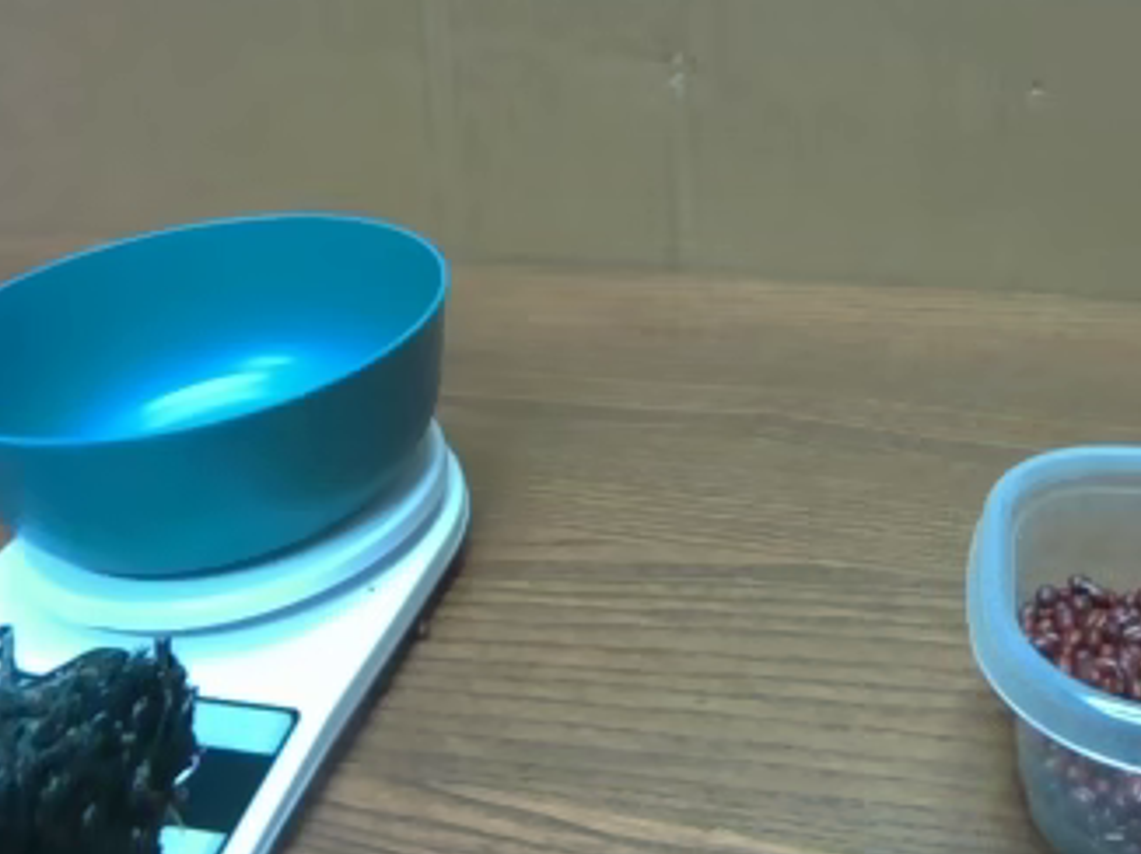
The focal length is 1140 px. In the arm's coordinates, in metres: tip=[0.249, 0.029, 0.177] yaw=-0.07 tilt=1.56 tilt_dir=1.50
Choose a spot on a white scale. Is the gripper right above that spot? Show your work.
White scale: pixel (337, 659)
Spot straight below the gripper: below the image
Offset right in the image ≈ -0.126 m
Offset up in the image ≈ 0.192 m
Image right, in the arm's axes = (cos(yaw), sin(yaw)) = (cos(-0.07), sin(-0.07)) = (0.998, -0.070)
Image up, in the arm's axes = (-sin(yaw), cos(yaw)) = (0.070, 0.998)
Move = offset right × image right + offset up × image up = -0.126 × (0.998, -0.070) + 0.192 × (0.070, 0.998) = (-0.112, 0.200) m
Target = tip + move = (0.249, 0.029) + (-0.112, 0.200) = (0.137, 0.229) m
Length of the move = √((-0.112)² + 0.200²) = 0.229 m
Lined up (within 0.02 m)? 0.229 ≥ 0.02, so no
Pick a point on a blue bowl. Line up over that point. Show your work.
Blue bowl: pixel (180, 386)
Spot straight below the gripper: below the image
Offset right in the image ≈ -0.225 m
Offset up in the image ≈ 0.315 m
Image right, in the arm's axes = (cos(yaw), sin(yaw)) = (cos(-0.07), sin(-0.07)) = (0.998, -0.070)
Image up, in the arm's axes = (-sin(yaw), cos(yaw)) = (0.070, 0.998)
Move = offset right × image right + offset up × image up = -0.225 × (0.998, -0.070) + 0.315 × (0.070, 0.998) = (-0.202, 0.330) m
Target = tip + move = (0.249, 0.029) + (-0.202, 0.330) = (0.047, 0.359) m
Length of the move = √((-0.202)² + 0.330²) = 0.387 m
Lined up to begin with (within 0.02 m)? 0.387 ≥ 0.02, so no
